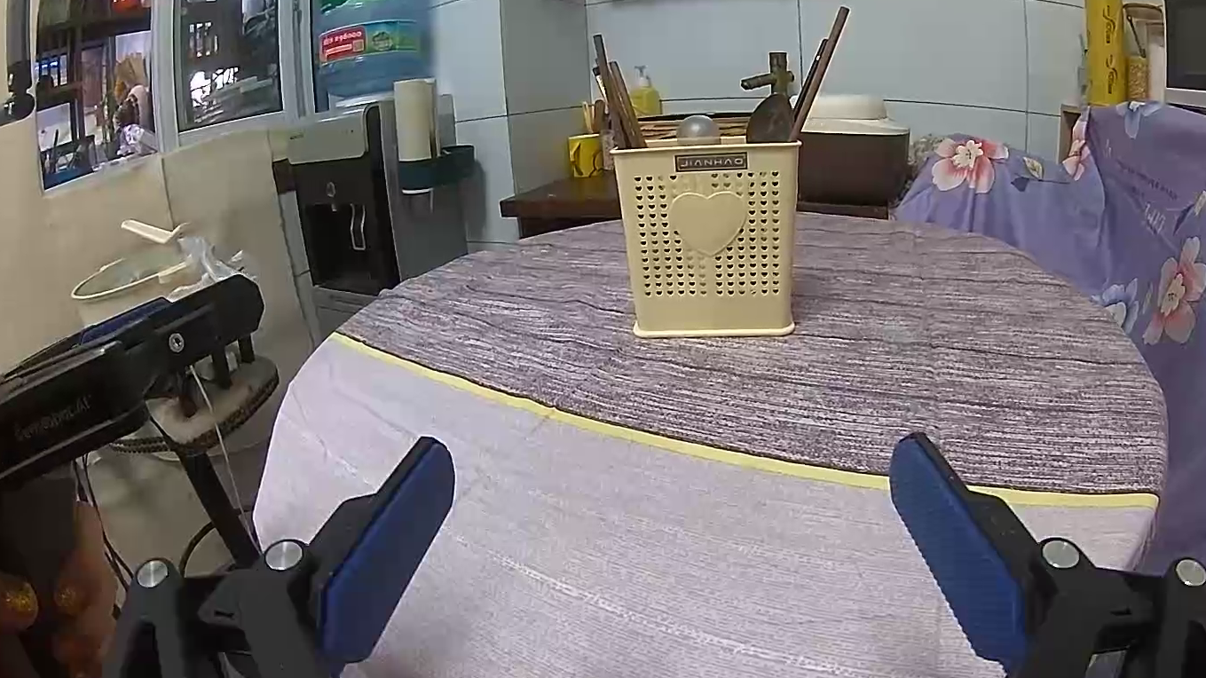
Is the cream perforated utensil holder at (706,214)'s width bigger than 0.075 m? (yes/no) Yes
